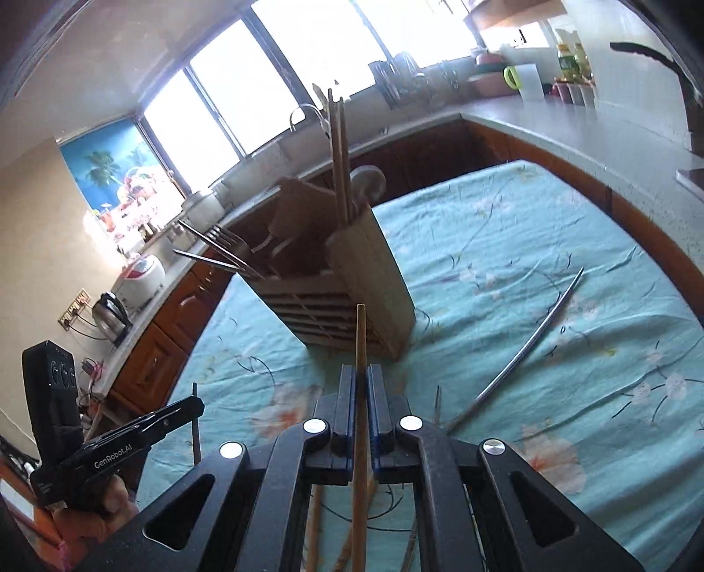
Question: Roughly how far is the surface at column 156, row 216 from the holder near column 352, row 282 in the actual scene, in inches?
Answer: 84.5 inches

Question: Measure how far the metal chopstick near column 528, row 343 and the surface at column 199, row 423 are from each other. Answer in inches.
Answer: 16.9 inches

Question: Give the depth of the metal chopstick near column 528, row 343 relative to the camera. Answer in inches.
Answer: 7.8 inches

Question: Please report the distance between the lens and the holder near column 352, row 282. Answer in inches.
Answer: 8.2 inches

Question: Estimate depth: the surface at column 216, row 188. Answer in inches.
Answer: 68.4 inches

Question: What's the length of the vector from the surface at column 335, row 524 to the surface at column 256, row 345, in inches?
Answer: 11.7 inches

